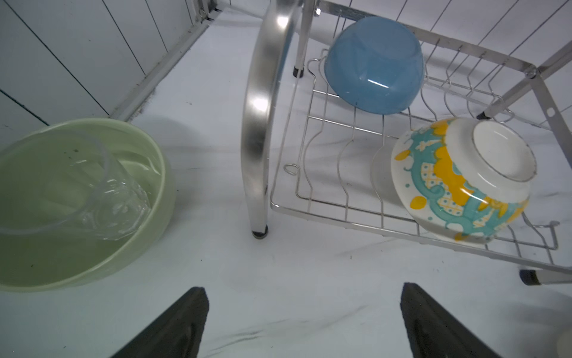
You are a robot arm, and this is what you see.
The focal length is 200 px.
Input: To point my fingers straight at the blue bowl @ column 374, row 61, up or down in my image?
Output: up
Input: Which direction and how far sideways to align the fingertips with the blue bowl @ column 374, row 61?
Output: right 7.7 centimetres
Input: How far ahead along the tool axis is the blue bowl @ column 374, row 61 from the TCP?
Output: 16.3 centimetres
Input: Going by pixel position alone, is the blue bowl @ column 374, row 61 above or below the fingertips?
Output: above
